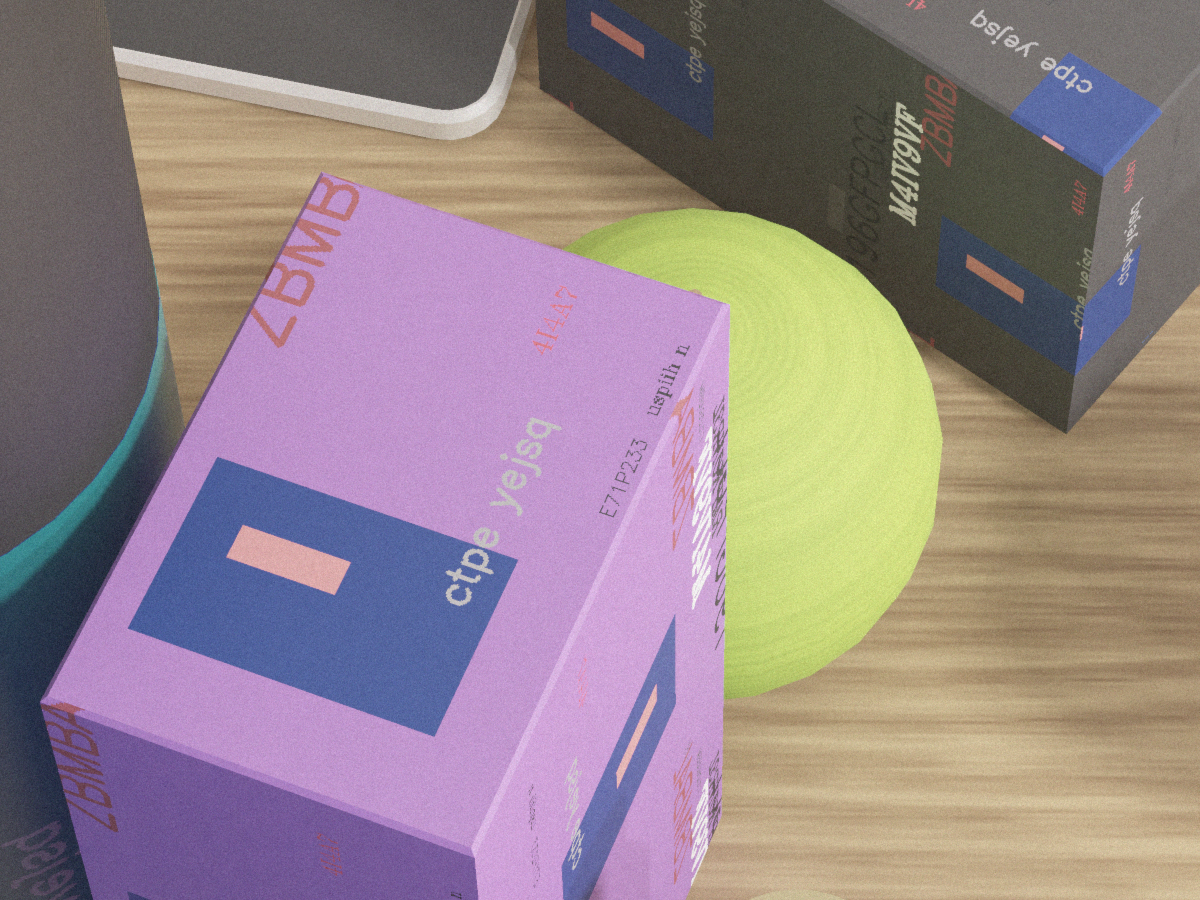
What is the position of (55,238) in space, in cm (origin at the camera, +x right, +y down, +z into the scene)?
(-6.7, -2.6, 52.8)

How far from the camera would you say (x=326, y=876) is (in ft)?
1.85

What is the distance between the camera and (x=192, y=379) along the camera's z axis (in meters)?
0.76

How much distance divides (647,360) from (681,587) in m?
0.05

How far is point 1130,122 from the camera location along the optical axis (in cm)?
69.1

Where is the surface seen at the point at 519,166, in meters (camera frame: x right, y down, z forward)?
(-0.015, -0.052, 0.787)

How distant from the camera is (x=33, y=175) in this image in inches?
20.24

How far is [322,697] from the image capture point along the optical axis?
1.812 ft

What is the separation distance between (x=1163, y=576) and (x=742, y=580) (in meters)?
0.10

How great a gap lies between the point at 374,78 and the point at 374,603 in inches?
9.64

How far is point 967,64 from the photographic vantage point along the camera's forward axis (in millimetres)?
698

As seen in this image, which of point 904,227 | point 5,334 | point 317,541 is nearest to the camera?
point 5,334

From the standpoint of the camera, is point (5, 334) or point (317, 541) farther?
point (317, 541)

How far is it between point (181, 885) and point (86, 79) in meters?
0.12

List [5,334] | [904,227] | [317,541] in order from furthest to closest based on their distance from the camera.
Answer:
1. [904,227]
2. [317,541]
3. [5,334]

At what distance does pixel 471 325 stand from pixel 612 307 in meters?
0.02

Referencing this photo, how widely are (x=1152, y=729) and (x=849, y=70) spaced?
0.401 ft

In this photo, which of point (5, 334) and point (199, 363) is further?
point (199, 363)

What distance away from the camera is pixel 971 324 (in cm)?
74.9

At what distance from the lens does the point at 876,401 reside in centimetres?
68.3

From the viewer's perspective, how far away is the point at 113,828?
1.900ft

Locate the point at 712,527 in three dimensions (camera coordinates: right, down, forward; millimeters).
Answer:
(16, 11, 624)
